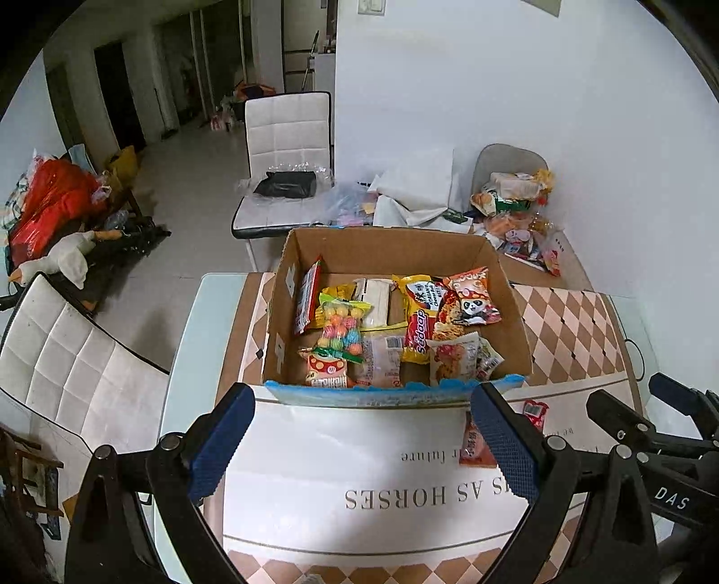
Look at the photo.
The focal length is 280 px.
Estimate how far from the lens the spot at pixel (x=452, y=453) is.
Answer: I'd say 340mm.
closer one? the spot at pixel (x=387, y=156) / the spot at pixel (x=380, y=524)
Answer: The spot at pixel (x=380, y=524), by the look of it.
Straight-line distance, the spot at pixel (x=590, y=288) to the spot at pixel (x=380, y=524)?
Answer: Best guess: 992mm.
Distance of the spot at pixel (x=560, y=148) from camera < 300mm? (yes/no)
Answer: No
